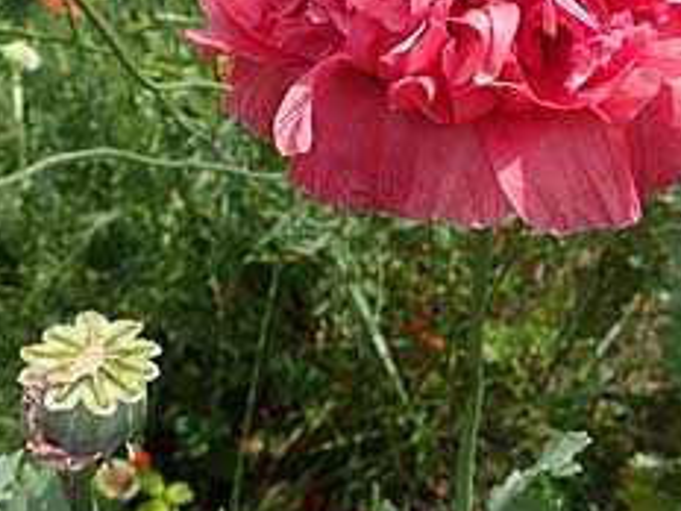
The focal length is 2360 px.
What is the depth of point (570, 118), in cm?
40.3
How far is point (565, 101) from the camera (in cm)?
39.7
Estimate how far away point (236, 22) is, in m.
0.42
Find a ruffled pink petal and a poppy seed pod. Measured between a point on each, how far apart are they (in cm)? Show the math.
Ruffled pink petal: pixel (394, 157), depth: about 40.1 cm
Poppy seed pod: pixel (86, 386), depth: about 40.6 cm
Difference across the image: about 6.6 cm
Depth difference = 40.6 - 40.1 = 0.5 cm
Distance = sqrt(difference across the image^2 + depth difference^2) = sqrt(6.6^2 + 0.5^2) = 6.6 cm
